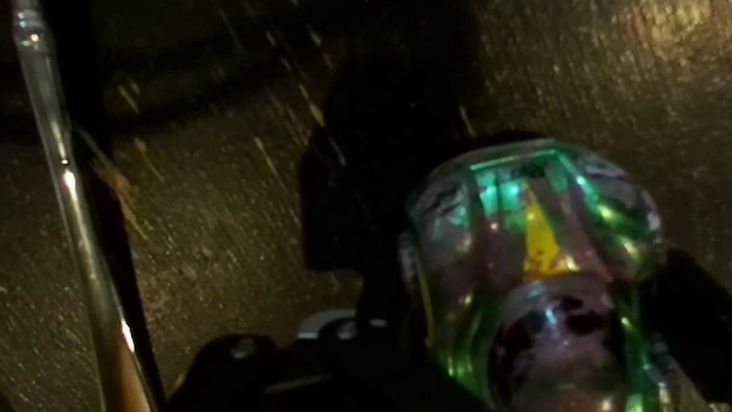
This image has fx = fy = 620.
**How much is the distance from the silver utensil at <74, 196> to the point at <546, 248>? A rough figure will do.**
The distance is about 4 inches.

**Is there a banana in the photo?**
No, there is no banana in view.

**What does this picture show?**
A dimly lit, dark brown surface with a long shiny metallic object on the left, a glossy multicolored object on the right, and black parts near the bottom.

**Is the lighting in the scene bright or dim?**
Dim, with deep shadows

